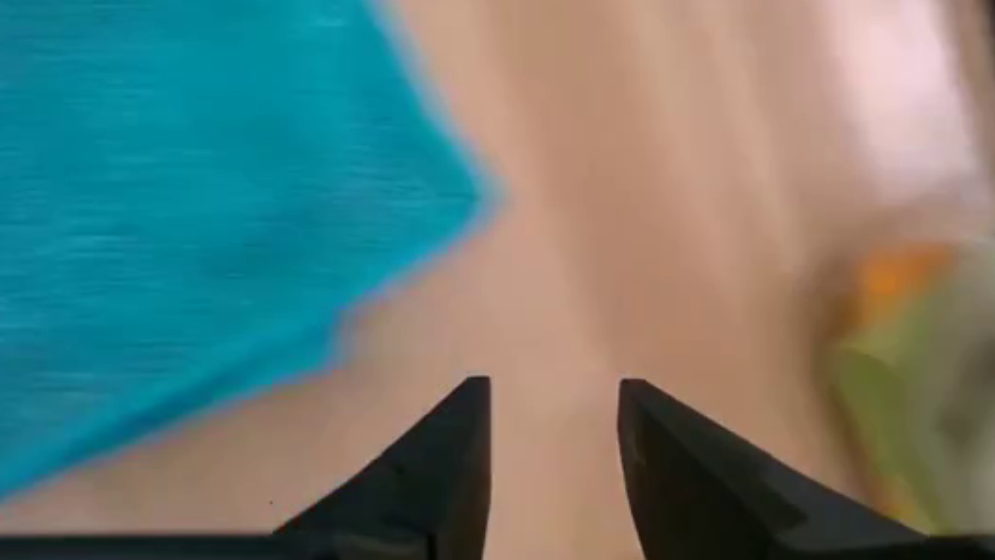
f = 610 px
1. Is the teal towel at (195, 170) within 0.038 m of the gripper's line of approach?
no
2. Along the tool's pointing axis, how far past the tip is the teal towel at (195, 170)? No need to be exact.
Estimated 0.05 m.
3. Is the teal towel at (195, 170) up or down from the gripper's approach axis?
The gripper should go up.
